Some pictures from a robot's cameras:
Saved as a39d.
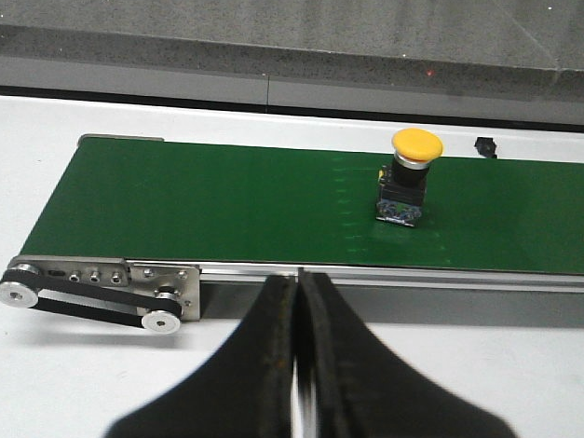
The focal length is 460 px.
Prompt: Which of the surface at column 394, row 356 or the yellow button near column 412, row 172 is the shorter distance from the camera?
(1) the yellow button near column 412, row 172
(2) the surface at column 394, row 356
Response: (2) the surface at column 394, row 356

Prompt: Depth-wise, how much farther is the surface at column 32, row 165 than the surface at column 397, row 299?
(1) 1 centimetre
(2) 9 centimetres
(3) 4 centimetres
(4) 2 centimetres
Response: (2) 9 centimetres

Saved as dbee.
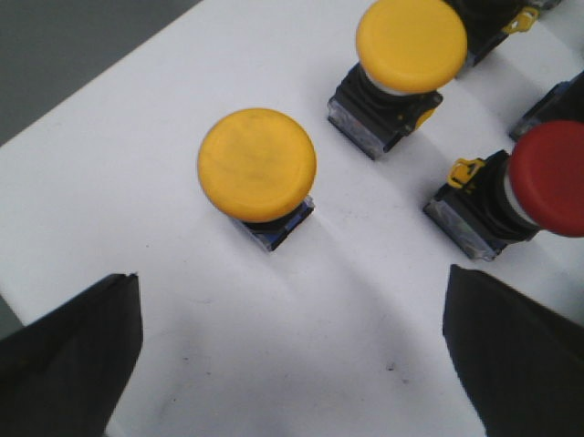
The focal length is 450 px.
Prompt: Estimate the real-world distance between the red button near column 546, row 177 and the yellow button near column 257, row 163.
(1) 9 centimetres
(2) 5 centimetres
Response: (1) 9 centimetres

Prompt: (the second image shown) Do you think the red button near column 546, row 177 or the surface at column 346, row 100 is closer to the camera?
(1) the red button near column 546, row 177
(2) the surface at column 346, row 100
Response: (1) the red button near column 546, row 177

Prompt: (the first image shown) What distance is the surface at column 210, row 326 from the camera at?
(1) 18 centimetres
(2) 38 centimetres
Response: (2) 38 centimetres

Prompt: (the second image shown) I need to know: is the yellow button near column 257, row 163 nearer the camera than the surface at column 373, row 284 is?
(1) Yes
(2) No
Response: (1) Yes

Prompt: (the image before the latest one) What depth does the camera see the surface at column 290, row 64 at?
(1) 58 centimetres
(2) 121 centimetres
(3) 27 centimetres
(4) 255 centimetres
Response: (1) 58 centimetres

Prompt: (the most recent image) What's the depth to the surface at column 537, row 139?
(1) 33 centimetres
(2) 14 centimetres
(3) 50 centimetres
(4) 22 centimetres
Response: (2) 14 centimetres

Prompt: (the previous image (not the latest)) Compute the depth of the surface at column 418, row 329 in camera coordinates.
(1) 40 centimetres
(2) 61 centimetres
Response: (1) 40 centimetres

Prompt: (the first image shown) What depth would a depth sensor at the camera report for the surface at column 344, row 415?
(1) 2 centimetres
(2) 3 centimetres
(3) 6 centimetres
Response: (3) 6 centimetres

